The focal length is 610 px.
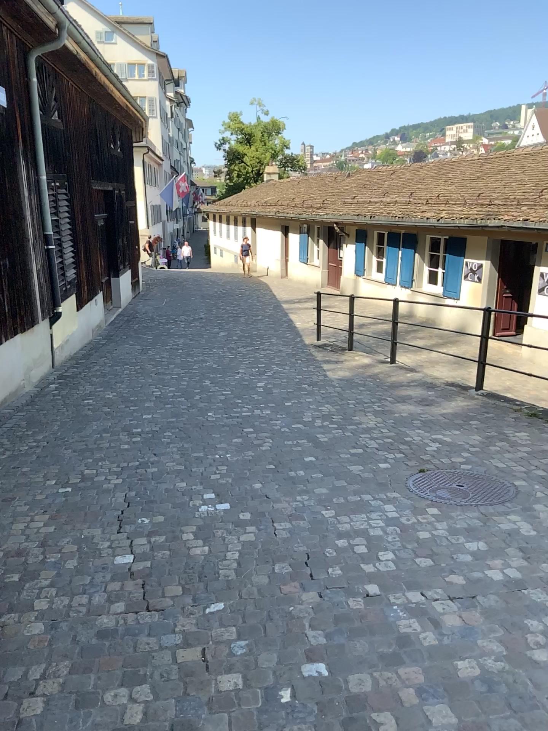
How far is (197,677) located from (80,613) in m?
0.74

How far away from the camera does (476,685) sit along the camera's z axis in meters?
2.23

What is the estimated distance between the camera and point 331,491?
13.6ft

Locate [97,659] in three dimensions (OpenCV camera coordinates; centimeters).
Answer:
(-72, 119, 245)

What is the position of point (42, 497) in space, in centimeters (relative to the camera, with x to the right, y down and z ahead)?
(-160, 92, 419)

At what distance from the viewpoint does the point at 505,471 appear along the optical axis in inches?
173

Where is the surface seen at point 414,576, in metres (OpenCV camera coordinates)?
(0.68, 1.05, 3.00)

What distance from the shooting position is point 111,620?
2.72m

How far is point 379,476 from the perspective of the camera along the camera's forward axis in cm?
439

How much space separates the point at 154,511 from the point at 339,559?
51.9 inches

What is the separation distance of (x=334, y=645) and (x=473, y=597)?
746 mm

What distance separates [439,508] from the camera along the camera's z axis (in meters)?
3.81

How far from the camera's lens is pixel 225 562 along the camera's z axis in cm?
321

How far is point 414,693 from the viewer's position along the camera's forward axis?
7.19ft

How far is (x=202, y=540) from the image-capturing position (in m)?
3.48
